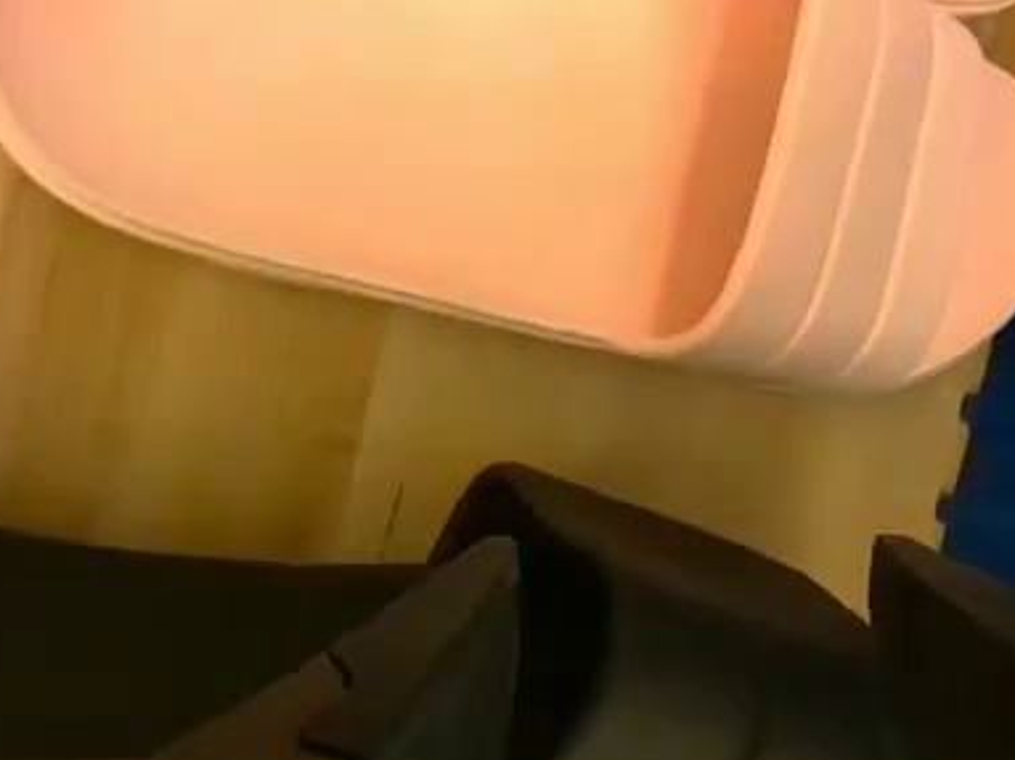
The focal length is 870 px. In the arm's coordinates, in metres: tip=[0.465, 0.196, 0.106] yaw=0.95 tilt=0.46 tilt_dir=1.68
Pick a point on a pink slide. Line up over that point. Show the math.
Pink slide: at (695, 160)
Going straight down, the gripper lands at: (541, 487)
Error right in the image ≈ 0.032 m
Error up in the image ≈ 0.072 m
Image right, in the arm's axes = (cos(yaw), sin(yaw)) = (cos(0.95), sin(0.95)) = (0.582, 0.813)
Image up, in the arm's axes = (-sin(yaw), cos(yaw)) = (-0.813, 0.582)
Move = error right * image right + error up * image up = 0.032 * (0.582, 0.813) + 0.072 * (-0.813, 0.582) = (-0.040, 0.068) m
New position = tip + move = (0.465, 0.196) + (-0.040, 0.068) = (0.425, 0.264) m
Length of the move = sqrt((-0.040)^2 + 0.068^2) = 0.079 m
Lined up before moving (within 0.02 m)? 0.079 >= 0.02, so no
